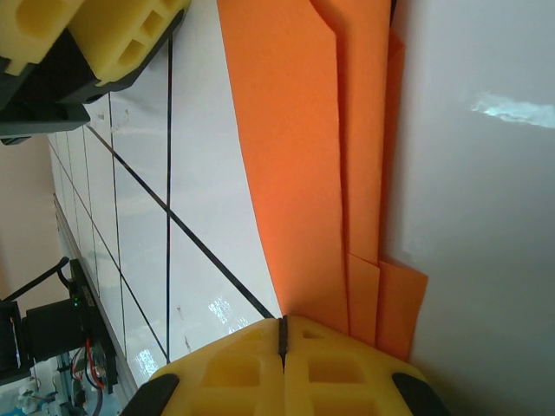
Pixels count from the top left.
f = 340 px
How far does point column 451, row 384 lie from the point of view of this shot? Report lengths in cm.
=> 6.4 cm
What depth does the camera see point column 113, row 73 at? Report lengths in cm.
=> 10.8 cm
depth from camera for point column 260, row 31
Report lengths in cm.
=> 7.7 cm
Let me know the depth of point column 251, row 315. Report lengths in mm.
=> 118 mm
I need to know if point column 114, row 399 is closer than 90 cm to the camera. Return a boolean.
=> True
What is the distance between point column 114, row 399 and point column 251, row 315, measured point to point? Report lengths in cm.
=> 36.6 cm
